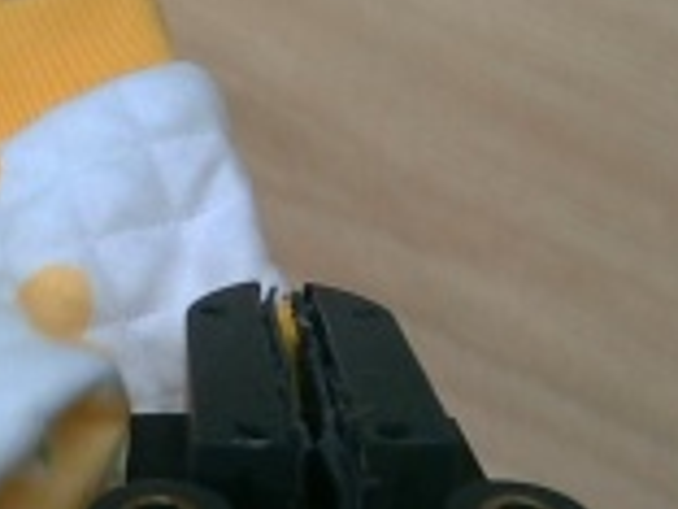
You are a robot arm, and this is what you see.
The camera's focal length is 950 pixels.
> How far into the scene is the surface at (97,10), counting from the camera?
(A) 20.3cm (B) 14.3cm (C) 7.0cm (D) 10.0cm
(B) 14.3cm
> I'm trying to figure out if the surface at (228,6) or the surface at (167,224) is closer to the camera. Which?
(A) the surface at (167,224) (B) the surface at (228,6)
(A) the surface at (167,224)
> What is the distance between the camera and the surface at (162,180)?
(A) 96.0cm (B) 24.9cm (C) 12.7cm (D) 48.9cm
(C) 12.7cm
